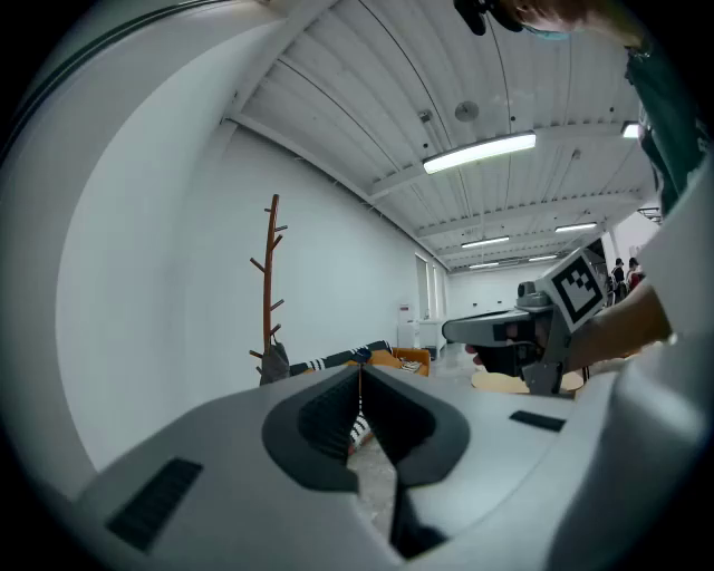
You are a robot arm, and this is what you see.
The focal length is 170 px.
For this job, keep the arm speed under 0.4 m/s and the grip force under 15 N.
From this vantage point, how far off is the point at <269, 161>? Answer in a sentence. -> Along the camera's viewing axis, the point at <269, 161> is 1165 millimetres out.
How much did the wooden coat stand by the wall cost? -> I can't tell its price from a photo.
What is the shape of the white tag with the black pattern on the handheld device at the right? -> Square
Is the point at <500, 270> farther from the camera than the point at <393, 212>? (Y/N) -> Y
Could you estimate how far the coat stand at <267, 290> is from the camera? Answer in a sentence. -> The range from the camera to the coat stand at <267, 290> is 653 millimetres.
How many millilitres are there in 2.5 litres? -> 2,500 millilitres
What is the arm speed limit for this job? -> 0.4 m/s
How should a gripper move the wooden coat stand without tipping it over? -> Grip its main pole firmly, keep it upright and move it slowly.
The point at <475, 224> is how far from the camera? Tell me briefly. -> The point at <475, 224> sits 2482 millimetres from the camera.
